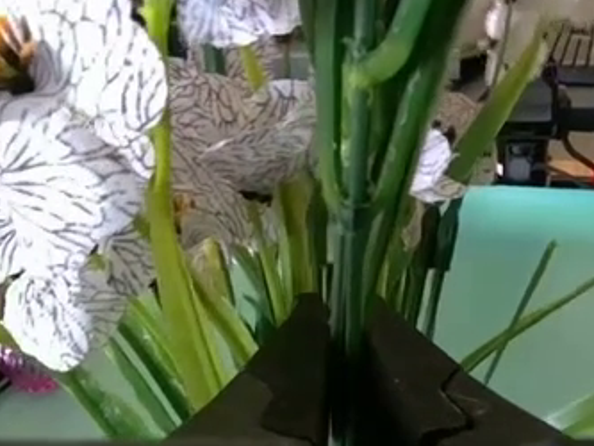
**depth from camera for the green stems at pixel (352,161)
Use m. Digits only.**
0.079

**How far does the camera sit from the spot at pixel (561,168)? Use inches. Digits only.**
26.2

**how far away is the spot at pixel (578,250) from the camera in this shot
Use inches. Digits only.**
22.3

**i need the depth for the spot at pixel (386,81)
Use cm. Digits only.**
7.3

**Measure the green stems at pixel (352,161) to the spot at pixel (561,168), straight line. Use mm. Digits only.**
658

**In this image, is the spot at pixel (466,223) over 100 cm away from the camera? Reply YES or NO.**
NO.

